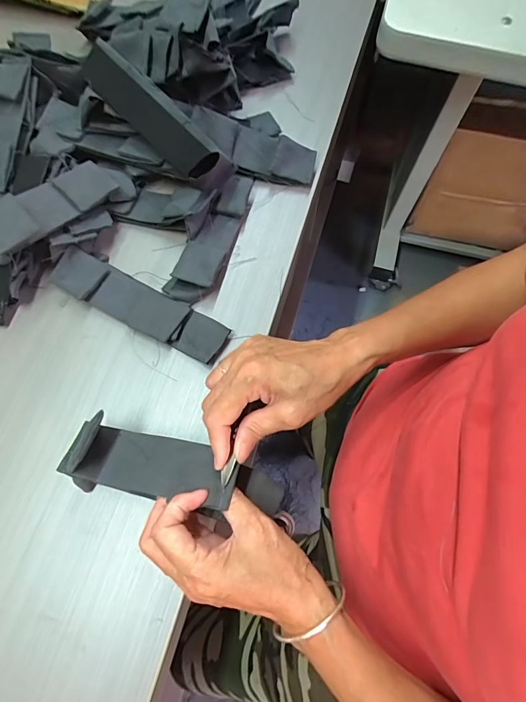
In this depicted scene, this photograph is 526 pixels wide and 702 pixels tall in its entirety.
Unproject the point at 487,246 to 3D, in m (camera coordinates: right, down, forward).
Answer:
(0.679, -0.316, 1.133)

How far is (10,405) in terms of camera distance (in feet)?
1.30

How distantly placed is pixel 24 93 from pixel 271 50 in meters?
0.31

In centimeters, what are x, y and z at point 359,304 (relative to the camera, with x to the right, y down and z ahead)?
(31.9, -15.5, 123.3)

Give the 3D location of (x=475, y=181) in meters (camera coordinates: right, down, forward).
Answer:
(0.554, -0.442, 0.976)

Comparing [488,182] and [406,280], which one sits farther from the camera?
[406,280]

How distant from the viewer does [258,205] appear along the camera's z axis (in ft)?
1.47

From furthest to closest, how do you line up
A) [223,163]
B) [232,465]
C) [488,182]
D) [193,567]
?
[488,182] → [223,163] → [232,465] → [193,567]

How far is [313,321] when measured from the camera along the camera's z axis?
1.19m

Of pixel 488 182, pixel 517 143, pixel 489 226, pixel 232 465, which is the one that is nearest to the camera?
pixel 232 465

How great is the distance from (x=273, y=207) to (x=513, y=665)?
17.23 inches

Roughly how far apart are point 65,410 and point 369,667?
1.091 feet

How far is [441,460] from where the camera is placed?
265 mm

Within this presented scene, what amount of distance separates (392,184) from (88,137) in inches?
37.67

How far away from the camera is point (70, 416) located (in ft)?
1.22

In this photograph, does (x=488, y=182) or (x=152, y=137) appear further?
(x=488, y=182)

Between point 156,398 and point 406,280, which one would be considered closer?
point 156,398

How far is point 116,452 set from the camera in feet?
1.03

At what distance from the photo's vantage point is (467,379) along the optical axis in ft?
0.96

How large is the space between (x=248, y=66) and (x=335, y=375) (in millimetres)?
473

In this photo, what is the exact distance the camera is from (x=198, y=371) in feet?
1.25

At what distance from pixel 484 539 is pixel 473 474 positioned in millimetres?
39

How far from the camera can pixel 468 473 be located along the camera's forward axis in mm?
236
